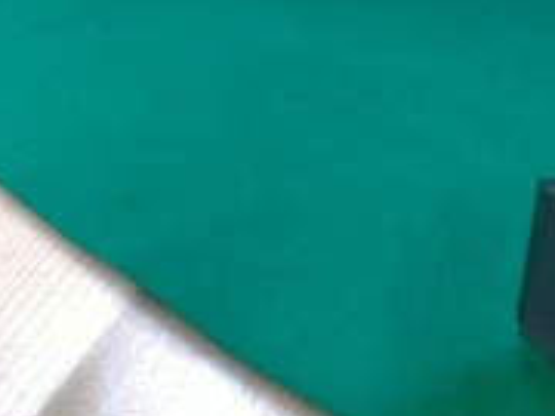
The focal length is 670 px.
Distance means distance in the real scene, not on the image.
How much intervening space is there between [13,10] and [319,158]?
91 millimetres

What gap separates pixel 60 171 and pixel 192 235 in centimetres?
3.3

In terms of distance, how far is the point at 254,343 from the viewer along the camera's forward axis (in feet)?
0.388

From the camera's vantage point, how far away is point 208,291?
0.123 metres

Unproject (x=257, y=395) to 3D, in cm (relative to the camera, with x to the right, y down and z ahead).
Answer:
(-0.4, 3.1, 11.4)

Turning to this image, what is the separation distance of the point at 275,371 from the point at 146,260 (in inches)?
1.27

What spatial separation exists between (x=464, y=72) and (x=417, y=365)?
6.8cm

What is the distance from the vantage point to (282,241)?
0.423 feet

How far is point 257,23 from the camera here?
161mm

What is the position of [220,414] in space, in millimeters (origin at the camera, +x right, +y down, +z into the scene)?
(-10, 34, 112)

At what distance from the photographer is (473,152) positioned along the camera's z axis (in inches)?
5.50

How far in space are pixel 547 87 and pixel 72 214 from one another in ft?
0.338

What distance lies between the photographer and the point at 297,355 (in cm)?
11.7

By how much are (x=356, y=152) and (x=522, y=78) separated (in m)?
0.041

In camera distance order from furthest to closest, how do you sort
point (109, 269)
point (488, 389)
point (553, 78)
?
point (553, 78)
point (109, 269)
point (488, 389)

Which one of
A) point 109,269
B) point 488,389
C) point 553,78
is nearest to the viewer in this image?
point 488,389

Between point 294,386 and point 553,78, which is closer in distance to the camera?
point 294,386

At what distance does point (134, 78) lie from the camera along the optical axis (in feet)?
0.496

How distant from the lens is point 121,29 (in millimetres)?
160

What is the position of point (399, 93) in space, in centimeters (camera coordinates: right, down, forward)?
(2.6, -2.5, 14.8)

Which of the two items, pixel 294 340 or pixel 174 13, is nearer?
pixel 294 340

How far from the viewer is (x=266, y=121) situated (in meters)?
0.145

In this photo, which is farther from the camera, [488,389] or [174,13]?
[174,13]
